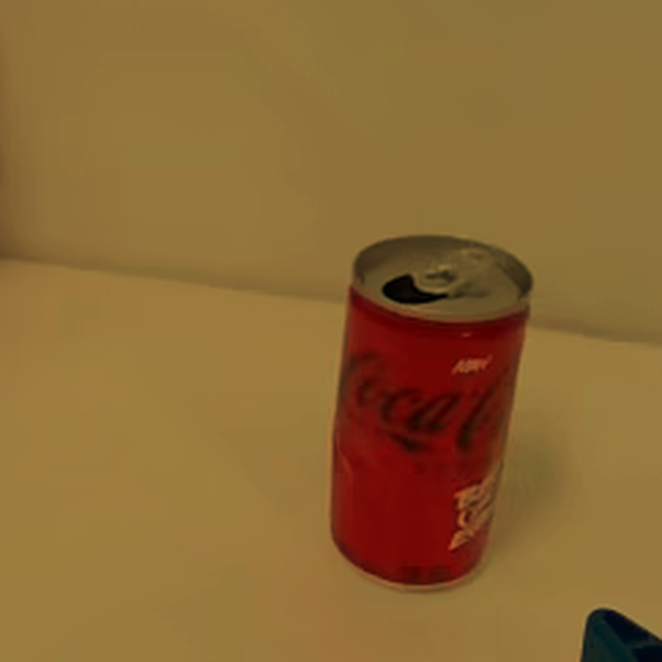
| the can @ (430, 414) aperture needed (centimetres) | 5.1 |
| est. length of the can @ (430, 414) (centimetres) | 11.0 |
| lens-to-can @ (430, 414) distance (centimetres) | 30.4 |
